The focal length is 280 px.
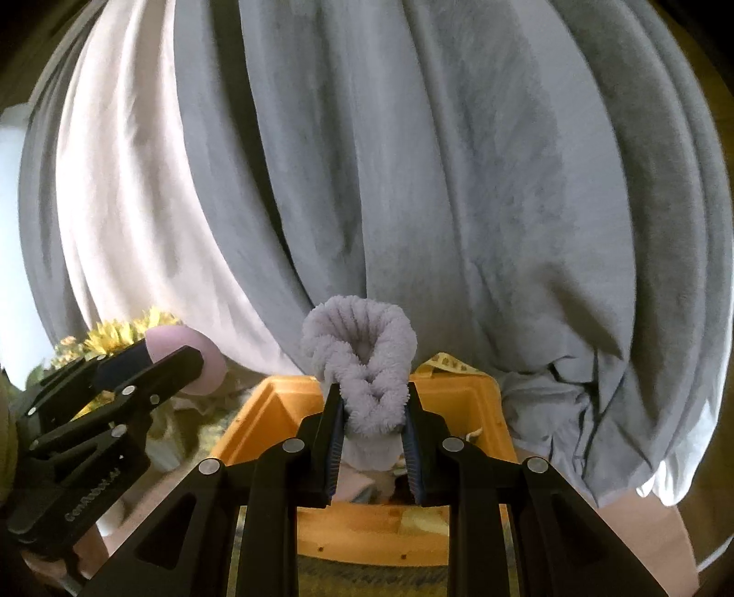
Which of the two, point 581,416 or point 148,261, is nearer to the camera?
point 581,416

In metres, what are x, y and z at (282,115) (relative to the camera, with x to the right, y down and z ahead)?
(-0.094, -0.215, 0.237)

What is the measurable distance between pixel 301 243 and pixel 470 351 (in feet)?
0.825

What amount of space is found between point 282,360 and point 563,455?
1.587ft

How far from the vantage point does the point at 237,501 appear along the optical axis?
6.0 cm

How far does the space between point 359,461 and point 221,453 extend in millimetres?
205

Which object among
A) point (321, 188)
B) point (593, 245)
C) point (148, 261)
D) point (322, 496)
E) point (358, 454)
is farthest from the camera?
point (148, 261)

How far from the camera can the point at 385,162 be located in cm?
23.5

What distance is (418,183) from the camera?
0.239m

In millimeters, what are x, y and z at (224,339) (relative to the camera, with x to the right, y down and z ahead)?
(-243, 39, 424)

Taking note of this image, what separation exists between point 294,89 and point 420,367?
1.160 feet

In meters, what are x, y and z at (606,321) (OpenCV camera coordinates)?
(0.236, 0.005, 0.211)

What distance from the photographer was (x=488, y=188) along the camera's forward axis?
0.267 m

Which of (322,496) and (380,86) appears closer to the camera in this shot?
(322,496)

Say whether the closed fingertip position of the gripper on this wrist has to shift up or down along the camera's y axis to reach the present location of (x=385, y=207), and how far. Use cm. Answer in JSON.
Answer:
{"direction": "up", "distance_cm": 13.9}

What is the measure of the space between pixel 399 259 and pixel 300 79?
0.786ft

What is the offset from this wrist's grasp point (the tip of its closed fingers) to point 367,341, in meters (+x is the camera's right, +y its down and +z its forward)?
(-0.003, -0.024, 0.005)

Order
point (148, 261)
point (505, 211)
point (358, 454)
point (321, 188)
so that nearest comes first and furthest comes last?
point (358, 454) < point (505, 211) < point (321, 188) < point (148, 261)

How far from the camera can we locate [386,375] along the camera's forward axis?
0.101m

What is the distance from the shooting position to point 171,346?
13.0cm

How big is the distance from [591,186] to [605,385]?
0.771 feet

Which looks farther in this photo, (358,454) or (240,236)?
(240,236)

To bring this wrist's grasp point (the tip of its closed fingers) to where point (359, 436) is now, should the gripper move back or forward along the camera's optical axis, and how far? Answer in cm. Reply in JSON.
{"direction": "back", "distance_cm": 3.3}

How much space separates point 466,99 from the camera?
0.234 m

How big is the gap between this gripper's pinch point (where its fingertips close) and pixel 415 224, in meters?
0.184

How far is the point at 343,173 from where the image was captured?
0.294m

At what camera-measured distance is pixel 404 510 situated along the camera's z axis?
0.541 ft
